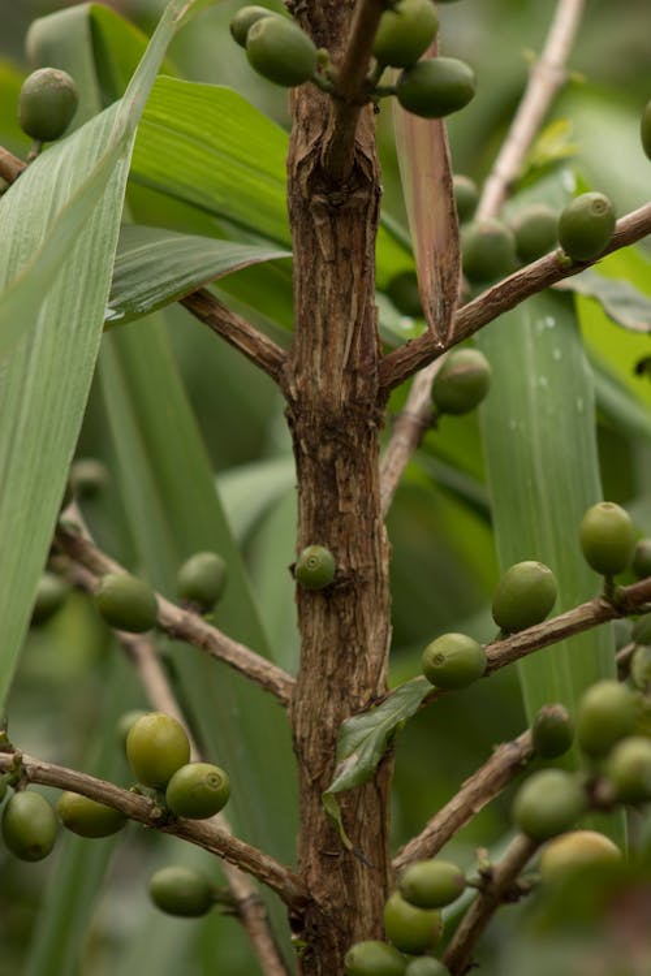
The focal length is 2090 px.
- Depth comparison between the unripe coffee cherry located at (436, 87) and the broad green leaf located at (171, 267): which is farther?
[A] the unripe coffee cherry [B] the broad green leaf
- B
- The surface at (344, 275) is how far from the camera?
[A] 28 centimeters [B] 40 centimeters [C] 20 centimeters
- B
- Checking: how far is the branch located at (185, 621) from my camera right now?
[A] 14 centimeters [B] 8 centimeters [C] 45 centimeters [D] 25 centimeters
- C
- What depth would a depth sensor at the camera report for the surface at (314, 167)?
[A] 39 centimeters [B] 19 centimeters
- A
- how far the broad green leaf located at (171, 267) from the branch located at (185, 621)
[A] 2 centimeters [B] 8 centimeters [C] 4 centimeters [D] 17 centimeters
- B
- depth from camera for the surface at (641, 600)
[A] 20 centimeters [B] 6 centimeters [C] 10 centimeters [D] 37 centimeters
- D
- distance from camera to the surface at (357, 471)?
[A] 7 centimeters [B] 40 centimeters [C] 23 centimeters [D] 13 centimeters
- B
